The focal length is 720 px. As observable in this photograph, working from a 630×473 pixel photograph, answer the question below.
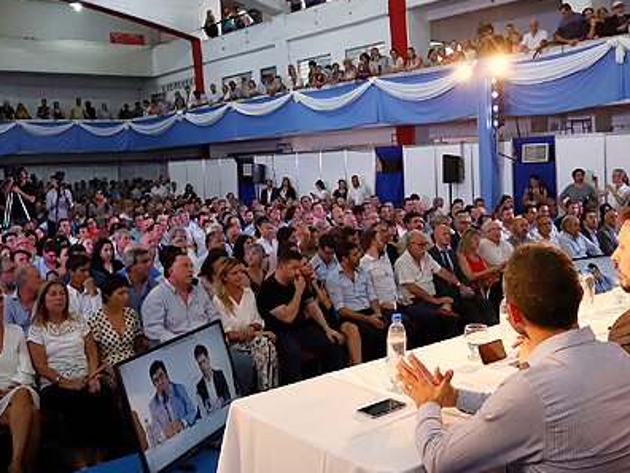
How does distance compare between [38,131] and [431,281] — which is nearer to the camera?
[431,281]

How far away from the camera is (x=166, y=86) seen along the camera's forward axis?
79.6 ft

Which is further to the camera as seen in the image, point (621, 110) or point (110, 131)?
point (110, 131)

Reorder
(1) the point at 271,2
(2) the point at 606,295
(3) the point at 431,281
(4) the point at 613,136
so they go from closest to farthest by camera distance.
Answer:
1. (2) the point at 606,295
2. (3) the point at 431,281
3. (4) the point at 613,136
4. (1) the point at 271,2

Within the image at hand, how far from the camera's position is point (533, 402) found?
1.57 m

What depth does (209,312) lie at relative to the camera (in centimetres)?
462

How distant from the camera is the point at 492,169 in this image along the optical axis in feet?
41.0

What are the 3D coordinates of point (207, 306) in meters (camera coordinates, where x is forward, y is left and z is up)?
(4.63, 0.67, -0.44)

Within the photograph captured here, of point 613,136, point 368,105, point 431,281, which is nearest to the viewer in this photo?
point 431,281

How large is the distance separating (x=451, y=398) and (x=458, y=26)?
16941mm

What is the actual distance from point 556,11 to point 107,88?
51.3ft

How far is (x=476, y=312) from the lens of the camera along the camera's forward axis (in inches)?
230

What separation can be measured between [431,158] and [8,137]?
11.9 metres

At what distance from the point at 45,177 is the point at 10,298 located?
62.6ft

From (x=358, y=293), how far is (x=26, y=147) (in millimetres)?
16842

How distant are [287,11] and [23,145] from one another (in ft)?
25.9

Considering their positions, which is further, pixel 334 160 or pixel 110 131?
pixel 110 131

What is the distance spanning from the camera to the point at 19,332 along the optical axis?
4053mm

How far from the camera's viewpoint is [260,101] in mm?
16504

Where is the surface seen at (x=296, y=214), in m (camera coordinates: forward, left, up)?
(10.97, 0.25, 0.34)

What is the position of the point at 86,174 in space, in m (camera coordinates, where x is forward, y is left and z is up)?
(23.96, 7.27, 1.99)

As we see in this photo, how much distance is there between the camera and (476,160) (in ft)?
42.8

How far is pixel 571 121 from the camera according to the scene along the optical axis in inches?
519
